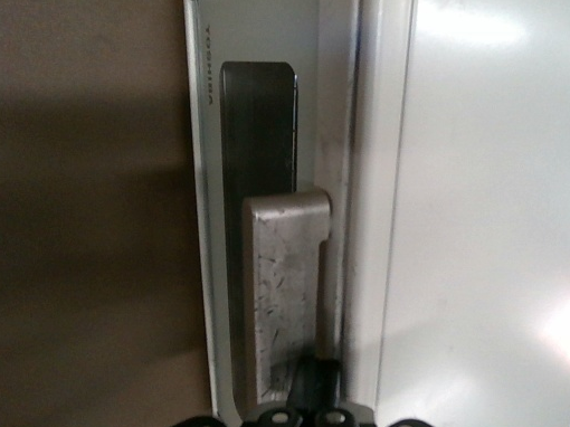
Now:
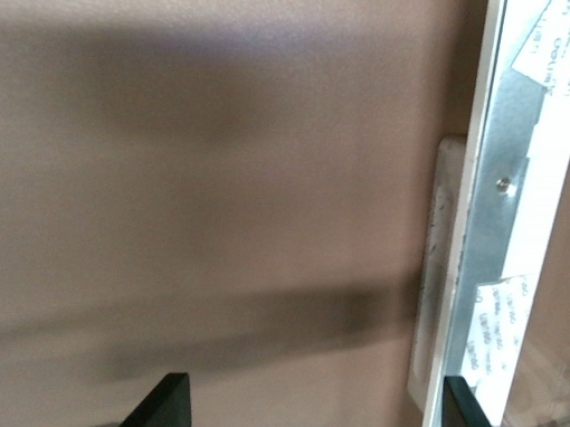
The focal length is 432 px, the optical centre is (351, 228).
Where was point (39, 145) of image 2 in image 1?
out of view
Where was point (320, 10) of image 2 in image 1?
out of view
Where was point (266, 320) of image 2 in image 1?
out of view
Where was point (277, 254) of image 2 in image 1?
out of view
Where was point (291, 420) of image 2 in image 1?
out of view
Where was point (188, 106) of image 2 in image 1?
out of view
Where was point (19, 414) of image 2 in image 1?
out of view
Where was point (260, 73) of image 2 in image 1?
out of view
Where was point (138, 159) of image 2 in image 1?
out of view
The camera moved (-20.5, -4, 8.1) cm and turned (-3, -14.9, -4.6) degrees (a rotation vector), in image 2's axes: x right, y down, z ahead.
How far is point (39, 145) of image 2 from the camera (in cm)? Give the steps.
Match in image 1: out of view, so can't triangulate
Depth by eye ≈ 12.9 cm
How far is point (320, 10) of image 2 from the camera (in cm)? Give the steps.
Match in image 1: out of view, so can't triangulate
Depth by eye ≈ 14.0 cm
